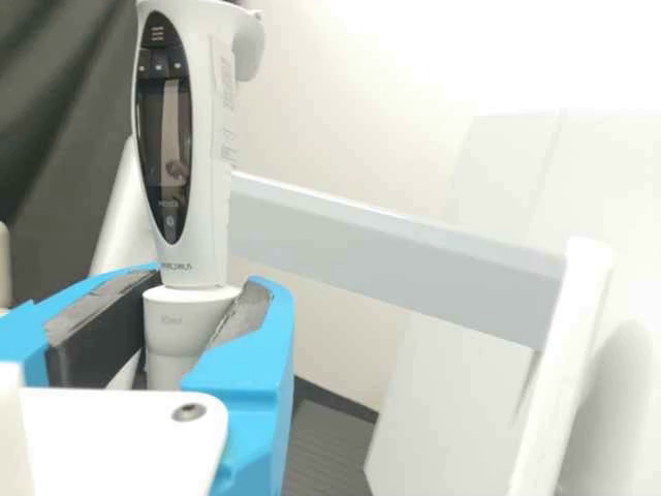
Find the pipette and give the pixel.
Answer:
(207, 124)
Find the depth of point (546, 341). [centimeters]
Answer:
~23.4 centimetres.
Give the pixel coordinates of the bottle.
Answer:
No bottle in view.
